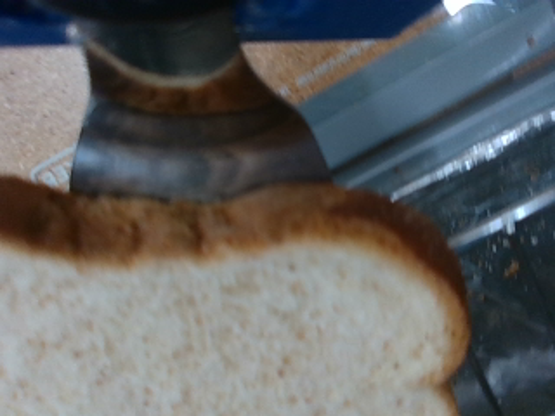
[INFO] distance pixel (536, 312) to pixel (306, 58) (mm): 131
[INFO] dist pixel (33, 61) to pixel (358, 139) (mm): 141
[INFO] pixel (380, 91) distance to camera (mm): 161
[INFO] lens-to-pixel (358, 139) distance (mm): 163
[INFO] camera range gap pixel (33, 61) over pixel (541, 292) (mm): 32
